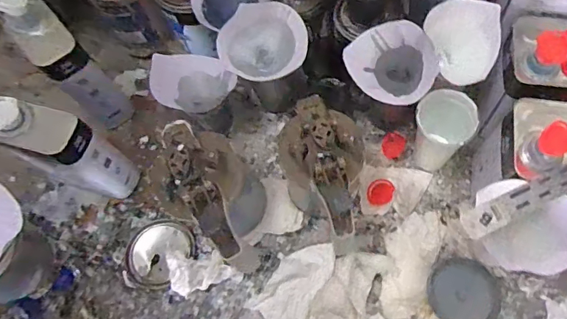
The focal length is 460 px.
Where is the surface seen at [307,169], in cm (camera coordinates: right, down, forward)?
(3.3, 1.3, 57.3)

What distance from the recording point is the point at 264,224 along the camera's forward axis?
2.301 ft

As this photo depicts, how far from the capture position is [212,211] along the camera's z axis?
0.566 meters

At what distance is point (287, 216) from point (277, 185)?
0.050m

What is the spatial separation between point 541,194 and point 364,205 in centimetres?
27.4

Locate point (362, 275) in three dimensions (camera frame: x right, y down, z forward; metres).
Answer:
(0.114, 0.165, 0.635)

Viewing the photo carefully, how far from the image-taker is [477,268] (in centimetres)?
63.2

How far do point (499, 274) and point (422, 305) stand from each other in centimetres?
13.3

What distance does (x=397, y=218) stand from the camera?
0.688m

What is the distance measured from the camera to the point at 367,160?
73.2 cm

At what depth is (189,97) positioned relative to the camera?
0.734 meters

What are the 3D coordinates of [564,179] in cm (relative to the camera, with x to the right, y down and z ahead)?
(32.9, 2.4, 48.8)

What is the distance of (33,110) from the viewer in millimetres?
627

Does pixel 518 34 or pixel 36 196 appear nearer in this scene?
pixel 518 34

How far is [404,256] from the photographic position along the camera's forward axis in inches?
25.34

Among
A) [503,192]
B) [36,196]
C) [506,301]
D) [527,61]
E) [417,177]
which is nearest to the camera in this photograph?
[503,192]

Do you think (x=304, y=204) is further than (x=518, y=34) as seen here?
Yes

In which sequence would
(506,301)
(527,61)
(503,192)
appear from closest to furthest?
(503,192)
(527,61)
(506,301)

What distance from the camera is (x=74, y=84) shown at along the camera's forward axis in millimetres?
689

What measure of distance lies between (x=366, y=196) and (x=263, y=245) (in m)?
0.173

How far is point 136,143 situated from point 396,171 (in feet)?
1.420

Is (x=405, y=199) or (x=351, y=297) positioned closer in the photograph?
(x=351, y=297)

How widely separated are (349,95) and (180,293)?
39.3 cm
